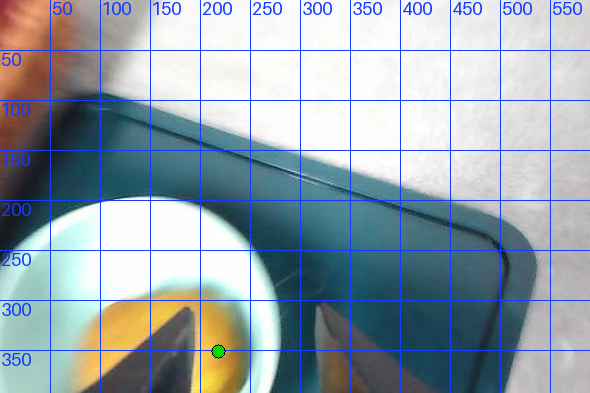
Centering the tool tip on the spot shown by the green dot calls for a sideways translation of 0.015 m to the left.
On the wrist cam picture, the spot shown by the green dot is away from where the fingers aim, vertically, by 0.065 m down.
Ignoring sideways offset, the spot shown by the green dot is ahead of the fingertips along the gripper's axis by 0.074 m.
